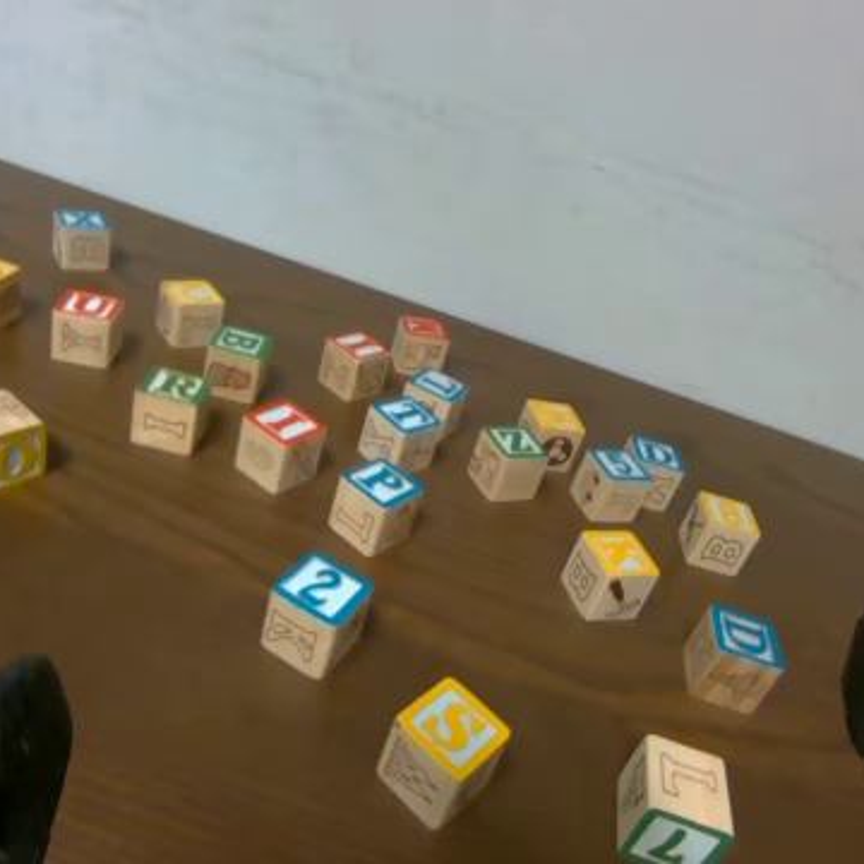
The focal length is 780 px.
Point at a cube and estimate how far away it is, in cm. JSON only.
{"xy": [320, 596], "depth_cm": 28.9}
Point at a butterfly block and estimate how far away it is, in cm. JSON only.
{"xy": [735, 663], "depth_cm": 33.2}
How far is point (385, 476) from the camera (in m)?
0.360
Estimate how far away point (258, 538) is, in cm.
35.1
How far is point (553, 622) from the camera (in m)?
0.362
